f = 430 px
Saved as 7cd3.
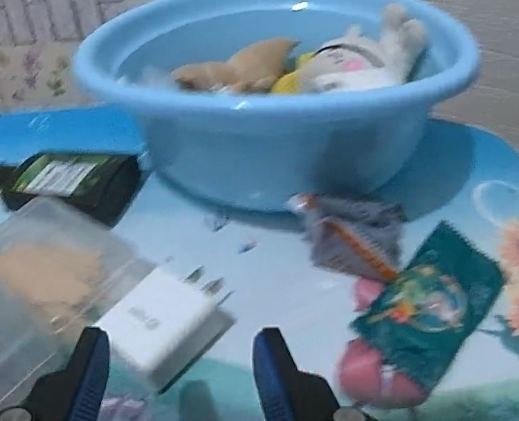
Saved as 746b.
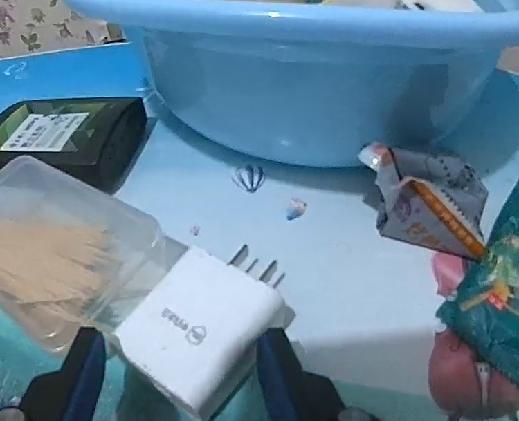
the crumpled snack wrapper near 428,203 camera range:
6.1 inches
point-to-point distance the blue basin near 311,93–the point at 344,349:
3.6 inches
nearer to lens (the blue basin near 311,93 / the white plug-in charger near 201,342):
the white plug-in charger
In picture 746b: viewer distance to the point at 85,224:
5.8 inches
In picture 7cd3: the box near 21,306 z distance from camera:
6.9 inches
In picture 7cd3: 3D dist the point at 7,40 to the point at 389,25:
41.1 inches
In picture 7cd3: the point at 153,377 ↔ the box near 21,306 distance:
3.0 inches
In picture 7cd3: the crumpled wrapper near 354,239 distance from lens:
8.0 inches
